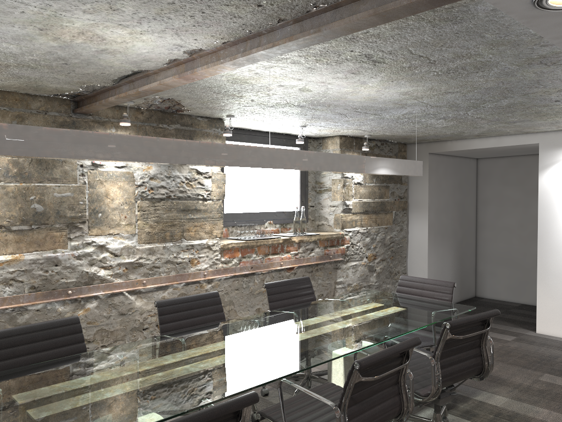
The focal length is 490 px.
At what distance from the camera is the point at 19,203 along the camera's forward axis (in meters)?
3.14

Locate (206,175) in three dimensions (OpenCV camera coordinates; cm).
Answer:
(-64, -30, 413)

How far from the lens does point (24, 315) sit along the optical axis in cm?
318

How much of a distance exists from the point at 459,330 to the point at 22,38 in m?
2.55

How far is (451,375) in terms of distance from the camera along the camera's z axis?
8.68ft

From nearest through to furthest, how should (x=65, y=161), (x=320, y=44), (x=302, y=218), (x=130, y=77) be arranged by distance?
(x=320, y=44), (x=130, y=77), (x=65, y=161), (x=302, y=218)

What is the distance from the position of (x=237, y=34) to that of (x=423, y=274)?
489cm

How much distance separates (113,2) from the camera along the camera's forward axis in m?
1.68

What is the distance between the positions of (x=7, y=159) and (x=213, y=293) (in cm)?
157

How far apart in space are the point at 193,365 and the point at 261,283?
2367mm

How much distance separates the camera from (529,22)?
1493mm

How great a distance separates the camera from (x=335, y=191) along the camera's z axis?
5482 millimetres

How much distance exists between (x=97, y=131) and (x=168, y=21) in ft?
6.08

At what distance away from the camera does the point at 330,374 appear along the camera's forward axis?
3.12 meters

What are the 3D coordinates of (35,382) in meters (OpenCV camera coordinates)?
(-1.02, 0.71, 2.02)

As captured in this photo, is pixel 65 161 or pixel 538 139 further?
pixel 538 139

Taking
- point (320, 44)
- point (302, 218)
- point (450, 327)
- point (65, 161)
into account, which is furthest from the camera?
point (302, 218)

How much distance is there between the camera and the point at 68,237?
337 cm

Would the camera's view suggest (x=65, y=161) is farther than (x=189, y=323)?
Yes

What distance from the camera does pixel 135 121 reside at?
369 cm

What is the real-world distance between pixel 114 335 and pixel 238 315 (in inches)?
46.0

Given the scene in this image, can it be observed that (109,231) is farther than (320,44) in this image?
Yes

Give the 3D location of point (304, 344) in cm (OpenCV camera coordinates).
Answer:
(12, 69, 253)
